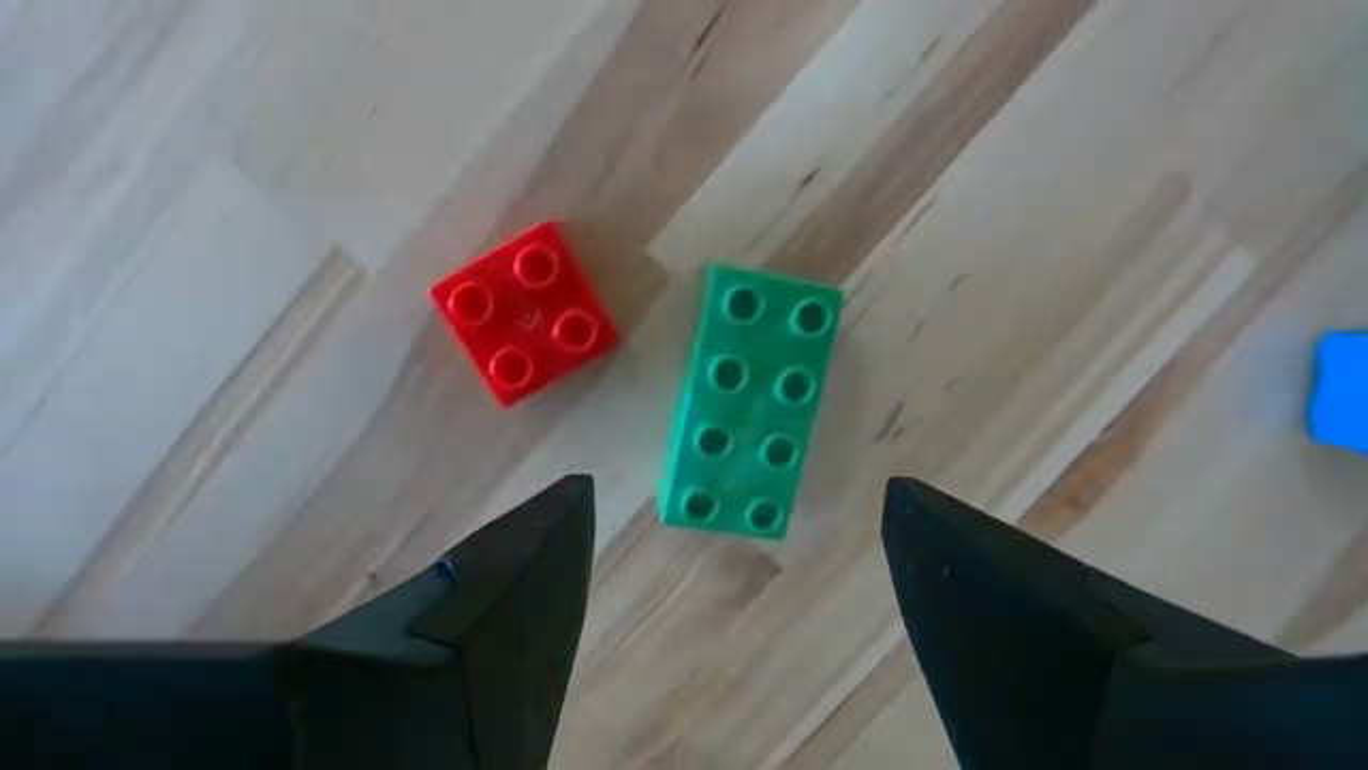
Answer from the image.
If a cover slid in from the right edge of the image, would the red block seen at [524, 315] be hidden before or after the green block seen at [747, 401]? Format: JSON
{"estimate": "after"}
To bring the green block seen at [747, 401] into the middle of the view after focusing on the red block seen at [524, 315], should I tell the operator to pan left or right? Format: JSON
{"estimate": "right"}
